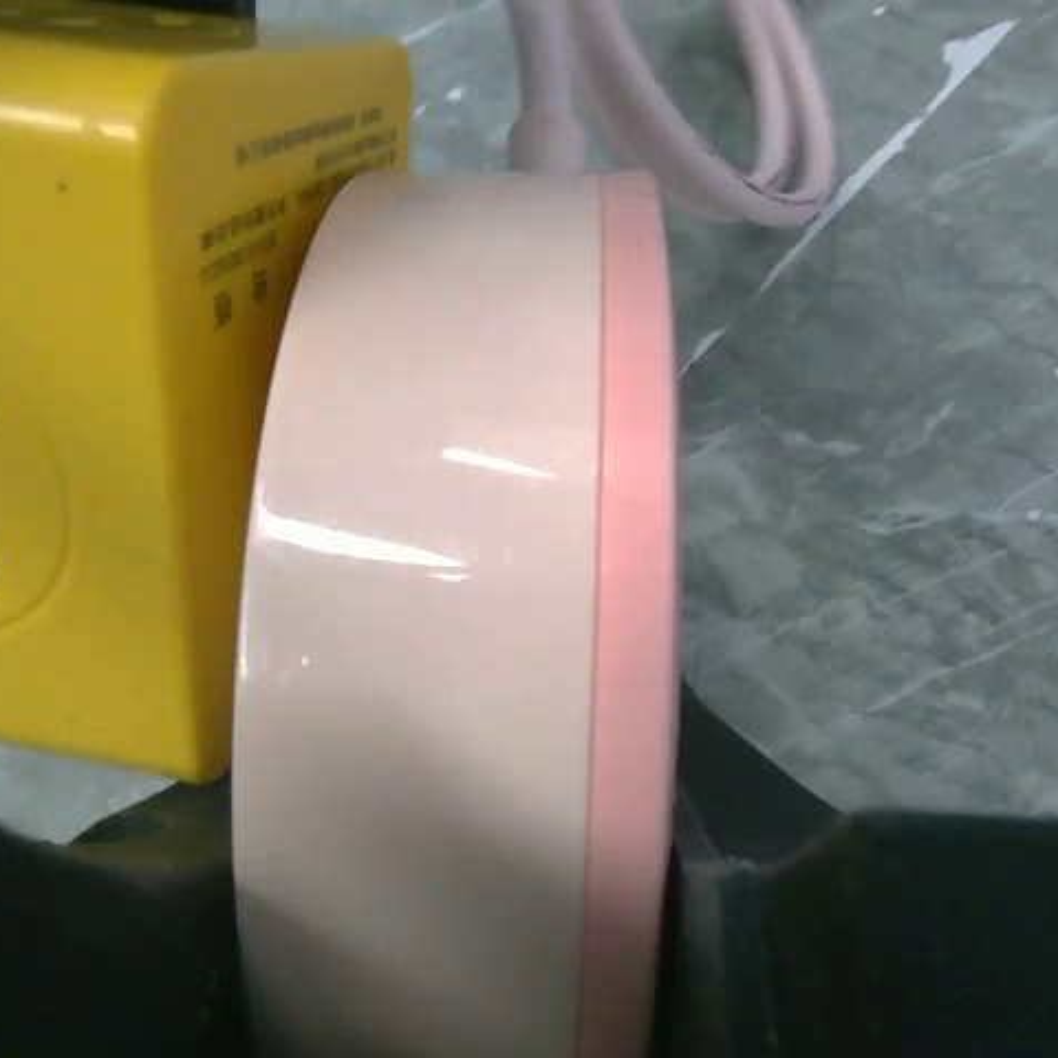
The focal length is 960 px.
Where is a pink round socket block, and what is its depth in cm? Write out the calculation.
Position in the image: (463, 583)
Opposite edges: (243, 616), (675, 616)
Apparent size = 675 - 243 = 432 px
Physical size ≈ 3.1 cm
Depth = focal length * physical size / apparent size = 960 * 3.1 / 432 = 6.9 cm
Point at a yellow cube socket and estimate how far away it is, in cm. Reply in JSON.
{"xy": [54, 170], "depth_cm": 5.9}
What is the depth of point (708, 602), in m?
0.223
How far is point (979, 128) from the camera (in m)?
0.243
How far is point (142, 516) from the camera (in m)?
0.070
